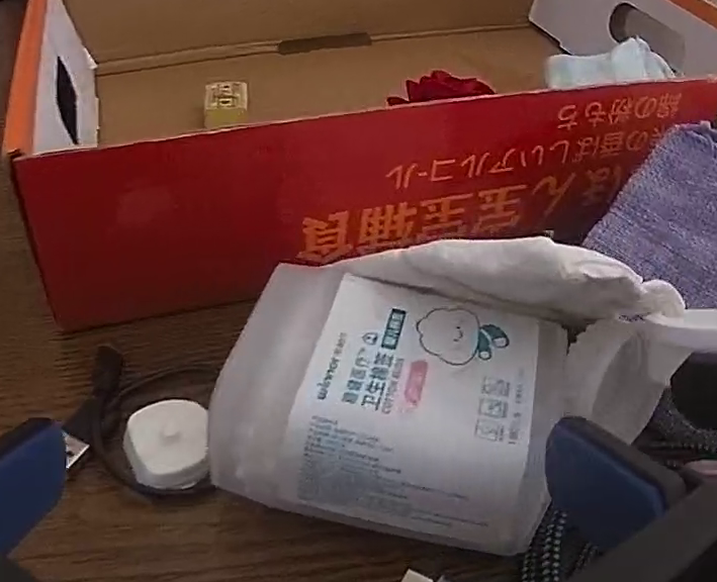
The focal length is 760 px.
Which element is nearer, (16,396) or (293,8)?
(16,396)

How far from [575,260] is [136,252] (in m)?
0.137

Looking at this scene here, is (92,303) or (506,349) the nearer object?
(506,349)

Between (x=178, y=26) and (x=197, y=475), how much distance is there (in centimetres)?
29.8

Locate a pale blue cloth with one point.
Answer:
(610,64)

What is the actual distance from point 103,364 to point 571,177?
179mm

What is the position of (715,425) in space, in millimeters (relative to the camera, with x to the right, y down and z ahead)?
(82, 32, 157)

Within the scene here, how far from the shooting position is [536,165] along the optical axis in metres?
0.264

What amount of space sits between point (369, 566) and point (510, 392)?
5.8cm

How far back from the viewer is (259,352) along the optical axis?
18.3 centimetres

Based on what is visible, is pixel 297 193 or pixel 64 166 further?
pixel 297 193

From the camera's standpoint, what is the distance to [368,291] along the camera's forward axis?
0.666 feet

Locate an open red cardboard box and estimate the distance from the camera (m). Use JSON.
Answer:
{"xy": [210, 210], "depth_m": 0.232}

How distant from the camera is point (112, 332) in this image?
0.819 ft

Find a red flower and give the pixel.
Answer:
(438, 89)

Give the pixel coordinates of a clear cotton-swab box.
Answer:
[392,422]

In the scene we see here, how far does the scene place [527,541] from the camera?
17.9cm

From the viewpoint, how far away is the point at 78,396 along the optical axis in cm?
22.7

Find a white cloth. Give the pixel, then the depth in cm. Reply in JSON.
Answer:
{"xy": [524, 271], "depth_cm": 17.8}

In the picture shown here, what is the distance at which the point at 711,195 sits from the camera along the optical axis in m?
0.232

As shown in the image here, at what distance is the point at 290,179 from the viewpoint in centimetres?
23.3

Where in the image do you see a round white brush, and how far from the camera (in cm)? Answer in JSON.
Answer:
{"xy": [169, 445], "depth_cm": 20.4}

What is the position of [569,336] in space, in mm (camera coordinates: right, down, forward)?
(58, 13, 202)
